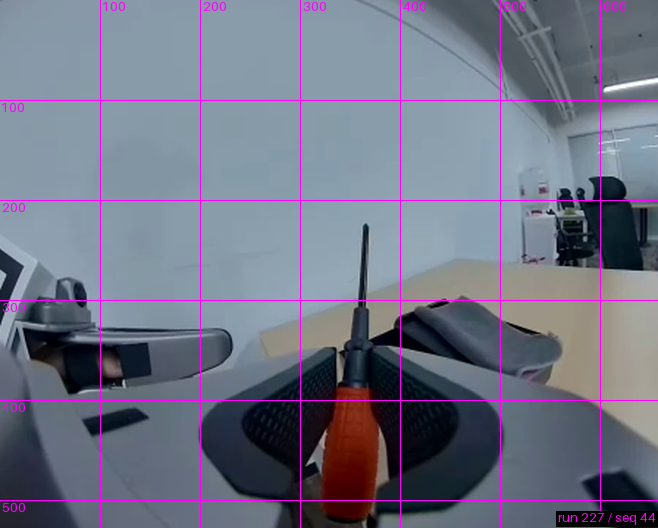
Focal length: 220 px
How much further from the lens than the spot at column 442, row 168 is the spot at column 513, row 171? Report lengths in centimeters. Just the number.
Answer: 43.2
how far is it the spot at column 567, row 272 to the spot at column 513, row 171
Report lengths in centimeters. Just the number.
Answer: 139.1
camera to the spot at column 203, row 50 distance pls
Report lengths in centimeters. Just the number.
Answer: 43.9
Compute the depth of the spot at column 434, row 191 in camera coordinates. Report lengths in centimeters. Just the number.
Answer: 90.6
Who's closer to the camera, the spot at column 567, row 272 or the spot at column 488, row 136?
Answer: spot at column 567, row 272
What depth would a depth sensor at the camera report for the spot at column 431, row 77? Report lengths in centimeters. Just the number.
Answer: 83.8
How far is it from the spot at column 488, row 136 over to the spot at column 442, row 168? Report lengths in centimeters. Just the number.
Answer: 70.7
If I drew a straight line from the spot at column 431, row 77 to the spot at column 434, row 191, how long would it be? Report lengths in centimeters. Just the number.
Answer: 65.5
